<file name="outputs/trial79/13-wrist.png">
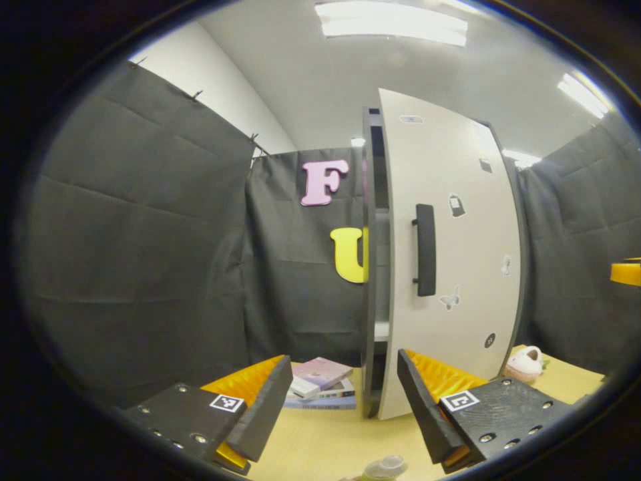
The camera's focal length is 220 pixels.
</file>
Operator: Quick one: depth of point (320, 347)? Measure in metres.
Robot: 0.92 metres
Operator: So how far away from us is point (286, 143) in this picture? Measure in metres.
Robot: 2.66 metres
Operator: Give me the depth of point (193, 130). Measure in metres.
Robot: 0.76 metres
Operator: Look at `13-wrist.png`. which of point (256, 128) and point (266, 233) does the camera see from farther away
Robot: point (256, 128)
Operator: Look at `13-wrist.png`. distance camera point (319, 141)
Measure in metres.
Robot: 2.92 metres
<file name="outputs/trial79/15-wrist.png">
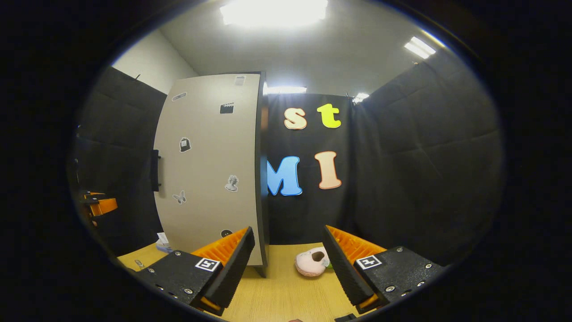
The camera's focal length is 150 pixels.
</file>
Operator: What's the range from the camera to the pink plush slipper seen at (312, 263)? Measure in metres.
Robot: 0.42 metres
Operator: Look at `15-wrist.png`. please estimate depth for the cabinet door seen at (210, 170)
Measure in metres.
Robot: 0.35 metres
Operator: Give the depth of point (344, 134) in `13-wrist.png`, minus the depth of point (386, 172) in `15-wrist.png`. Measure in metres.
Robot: 1.96 metres
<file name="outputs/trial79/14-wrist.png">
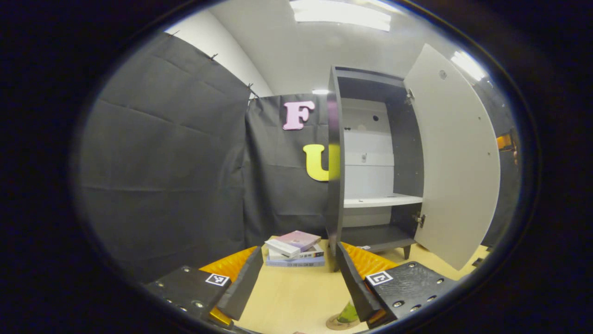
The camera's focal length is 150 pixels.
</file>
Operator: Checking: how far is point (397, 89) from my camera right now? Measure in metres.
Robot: 0.48 metres
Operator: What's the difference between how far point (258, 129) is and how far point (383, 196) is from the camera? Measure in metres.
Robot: 0.60 metres
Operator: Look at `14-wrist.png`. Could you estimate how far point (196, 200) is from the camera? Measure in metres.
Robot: 0.66 metres
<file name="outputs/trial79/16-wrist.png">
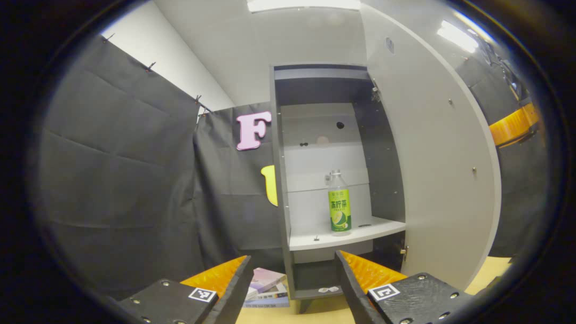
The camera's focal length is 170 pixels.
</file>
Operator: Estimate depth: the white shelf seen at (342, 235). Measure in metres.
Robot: 0.42 metres
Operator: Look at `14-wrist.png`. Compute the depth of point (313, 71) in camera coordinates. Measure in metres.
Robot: 2.13 metres
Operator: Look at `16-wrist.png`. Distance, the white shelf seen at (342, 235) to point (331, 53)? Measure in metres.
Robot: 2.52 metres
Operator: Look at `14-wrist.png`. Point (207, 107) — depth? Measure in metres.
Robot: 0.74 metres
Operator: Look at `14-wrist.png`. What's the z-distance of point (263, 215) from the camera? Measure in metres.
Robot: 1.04 metres
